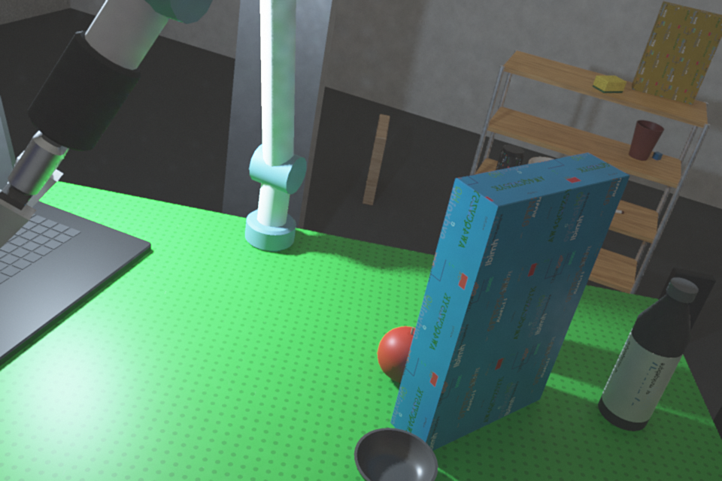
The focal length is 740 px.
### What's the distance from my viewpoint to the box @ (503, 291)?
Roughly 0.714 m from the viewpoint.

### Can you see whether the bottle @ (649, 358) or the spot at (470, 123) is farther from the camera?
The spot at (470, 123) is the farther one.

### Need depth of the spot at (568, 277) from the camera.
Roughly 0.779 m.

### The spot at (528, 402) is less than 0.4 m from camera, true? True or false?
false

### How far off is the spot at (61, 304) from whoever took this picture?
The spot at (61, 304) sits about 0.884 m away.

